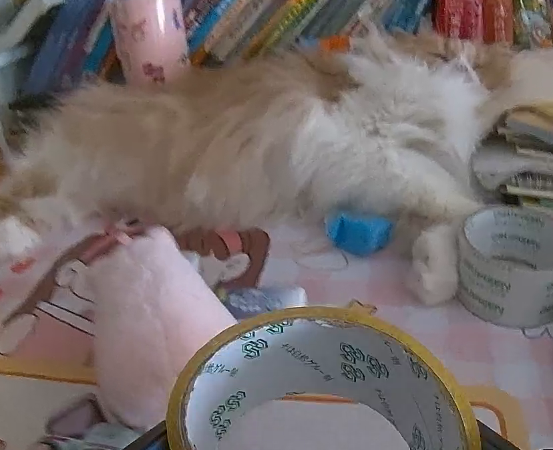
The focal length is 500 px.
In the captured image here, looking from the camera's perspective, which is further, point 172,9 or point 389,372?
point 172,9

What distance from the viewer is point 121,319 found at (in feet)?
0.718

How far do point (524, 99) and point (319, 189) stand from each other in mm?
180

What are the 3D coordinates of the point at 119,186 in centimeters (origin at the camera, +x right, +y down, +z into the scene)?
(-14.1, -3.7, 43.6)

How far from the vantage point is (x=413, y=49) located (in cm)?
42.8

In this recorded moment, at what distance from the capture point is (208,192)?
1.317 ft

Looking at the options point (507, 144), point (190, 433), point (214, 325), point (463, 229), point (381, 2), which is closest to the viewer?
point (190, 433)

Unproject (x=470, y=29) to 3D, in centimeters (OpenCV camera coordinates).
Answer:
(22.2, -24.1, 53.2)

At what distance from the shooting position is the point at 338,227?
368mm

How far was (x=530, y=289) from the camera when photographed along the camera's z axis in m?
0.265

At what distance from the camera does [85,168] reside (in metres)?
0.440

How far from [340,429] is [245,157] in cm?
22.7

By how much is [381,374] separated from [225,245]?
266 millimetres

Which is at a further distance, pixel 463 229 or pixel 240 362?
pixel 463 229

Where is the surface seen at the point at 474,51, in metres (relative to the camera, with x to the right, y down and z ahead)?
(0.177, -0.167, 0.419)

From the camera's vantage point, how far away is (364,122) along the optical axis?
1.271 ft

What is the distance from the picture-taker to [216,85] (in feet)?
1.435

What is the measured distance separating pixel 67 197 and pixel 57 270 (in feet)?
0.295

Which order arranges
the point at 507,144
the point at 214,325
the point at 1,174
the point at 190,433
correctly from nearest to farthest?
the point at 190,433 < the point at 214,325 < the point at 507,144 < the point at 1,174

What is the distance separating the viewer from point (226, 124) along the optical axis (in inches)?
15.57

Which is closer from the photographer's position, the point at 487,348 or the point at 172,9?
the point at 487,348

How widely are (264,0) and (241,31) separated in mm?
50

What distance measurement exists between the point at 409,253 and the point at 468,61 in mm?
191
